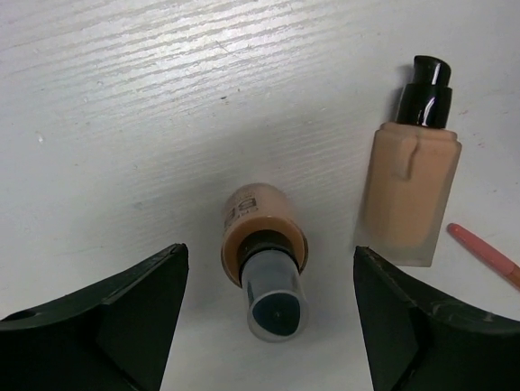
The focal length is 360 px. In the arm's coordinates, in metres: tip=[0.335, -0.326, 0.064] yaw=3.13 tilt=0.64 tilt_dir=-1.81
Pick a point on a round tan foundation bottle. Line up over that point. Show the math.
Round tan foundation bottle: pixel (264, 235)
Spot straight below the gripper: (268, 252)
Offset right in the image ≈ -0.003 m
Offset up in the image ≈ 0.011 m
Image right, in the arm's axes = (cos(yaw), sin(yaw)) = (cos(3.13), sin(3.13)) = (-1.000, 0.012)
Image up, in the arm's axes = (-sin(yaw), cos(yaw)) = (-0.012, -1.000)
Move = offset right * image right + offset up * image up = -0.003 * (-1.000, 0.012) + 0.011 * (-0.012, -1.000) = (0.003, -0.011) m
New position = tip + move = (0.335, -0.326) + (0.003, -0.011) = (0.338, -0.337) m
Length of the move = sqrt(0.003^2 + (-0.011)^2) = 0.011 m
Lined up already (within 0.02 m)? 0.011 < 0.02, so yes
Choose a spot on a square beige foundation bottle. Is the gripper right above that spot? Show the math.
Square beige foundation bottle: pixel (411, 196)
Spot straight below the gripper: (268, 252)
Offset right in the image ≈ 0.071 m
Offset up in the image ≈ 0.019 m
Image right, in the arm's axes = (cos(yaw), sin(yaw)) = (cos(3.13), sin(3.13)) = (-1.000, 0.012)
Image up, in the arm's axes = (-sin(yaw), cos(yaw)) = (-0.012, -1.000)
Move = offset right * image right + offset up * image up = 0.071 * (-1.000, 0.012) + 0.019 * (-0.012, -1.000) = (-0.071, -0.018) m
New position = tip + move = (0.335, -0.326) + (-0.071, -0.018) = (0.264, -0.344) m
Length of the move = sqrt((-0.071)^2 + (-0.018)^2) = 0.073 m
Lined up (within 0.02 m)? 0.073 >= 0.02, so no
